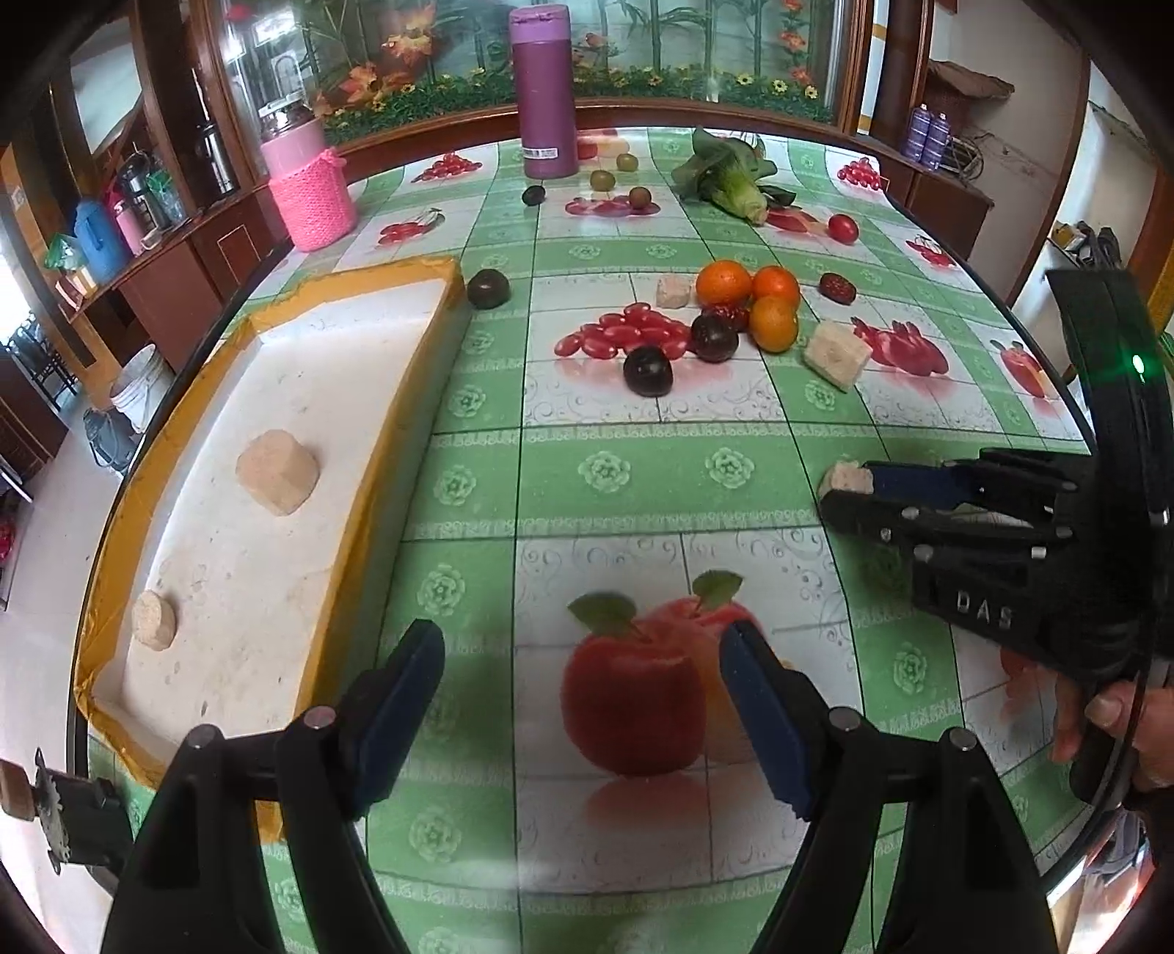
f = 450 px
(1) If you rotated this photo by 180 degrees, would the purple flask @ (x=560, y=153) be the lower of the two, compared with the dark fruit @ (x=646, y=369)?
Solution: yes
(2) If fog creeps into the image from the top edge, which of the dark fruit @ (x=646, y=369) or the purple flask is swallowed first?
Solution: the purple flask
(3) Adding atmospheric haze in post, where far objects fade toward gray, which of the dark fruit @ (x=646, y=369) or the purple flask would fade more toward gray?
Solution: the purple flask
